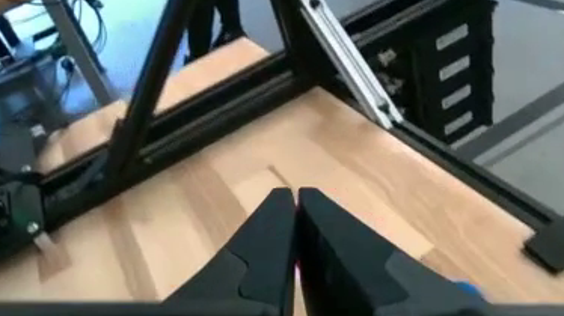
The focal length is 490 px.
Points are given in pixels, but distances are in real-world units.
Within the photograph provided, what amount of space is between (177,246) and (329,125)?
0.584 ft

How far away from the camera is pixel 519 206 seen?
340 millimetres

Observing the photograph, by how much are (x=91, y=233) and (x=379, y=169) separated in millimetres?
262

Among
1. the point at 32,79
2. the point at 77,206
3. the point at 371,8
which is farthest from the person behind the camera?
the point at 32,79

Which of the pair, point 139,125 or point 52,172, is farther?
point 52,172

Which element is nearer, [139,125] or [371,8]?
[139,125]

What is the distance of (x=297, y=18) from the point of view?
0.473 meters

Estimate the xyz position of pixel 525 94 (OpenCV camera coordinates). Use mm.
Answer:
(825, -220, 1689)

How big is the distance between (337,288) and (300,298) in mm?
20

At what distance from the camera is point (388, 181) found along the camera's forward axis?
38.9 cm

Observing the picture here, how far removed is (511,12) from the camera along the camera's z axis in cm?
210.4

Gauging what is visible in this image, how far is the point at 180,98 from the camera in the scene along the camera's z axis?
57.4cm

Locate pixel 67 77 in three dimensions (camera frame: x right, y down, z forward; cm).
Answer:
(-112.5, -42.1, 246.8)

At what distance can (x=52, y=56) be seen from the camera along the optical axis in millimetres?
2685

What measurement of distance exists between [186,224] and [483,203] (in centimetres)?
23.2

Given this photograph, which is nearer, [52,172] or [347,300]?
[347,300]

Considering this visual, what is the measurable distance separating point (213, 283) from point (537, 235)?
0.975 ft

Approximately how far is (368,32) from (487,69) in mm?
178

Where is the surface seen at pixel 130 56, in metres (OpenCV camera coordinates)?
(-0.805, -0.540, 2.519)

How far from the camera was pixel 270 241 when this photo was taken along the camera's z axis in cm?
7.9

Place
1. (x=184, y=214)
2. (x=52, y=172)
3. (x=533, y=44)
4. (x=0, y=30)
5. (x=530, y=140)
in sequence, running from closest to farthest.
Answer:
(x=184, y=214) < (x=52, y=172) < (x=530, y=140) < (x=533, y=44) < (x=0, y=30)

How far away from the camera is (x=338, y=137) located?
44.7cm

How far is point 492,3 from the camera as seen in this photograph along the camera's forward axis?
0.569m
